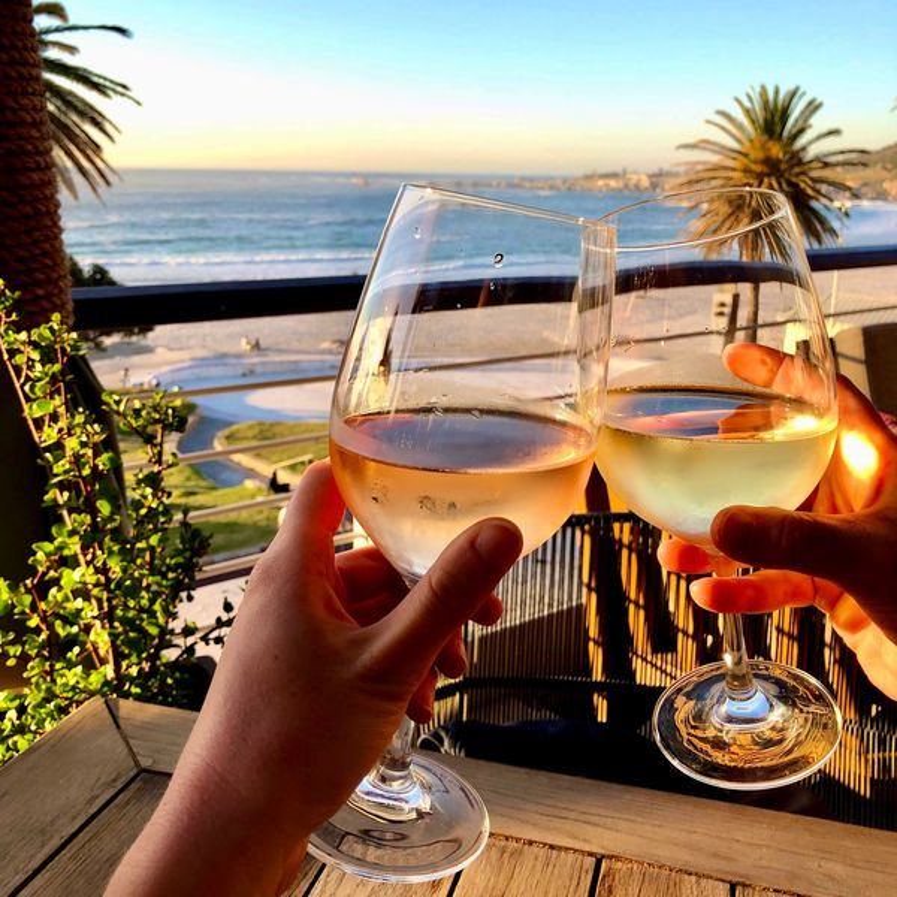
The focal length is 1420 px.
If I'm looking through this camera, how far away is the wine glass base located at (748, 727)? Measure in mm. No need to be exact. 570
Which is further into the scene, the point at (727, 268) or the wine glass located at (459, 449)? point at (727, 268)
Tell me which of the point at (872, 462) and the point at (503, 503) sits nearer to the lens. point at (503, 503)
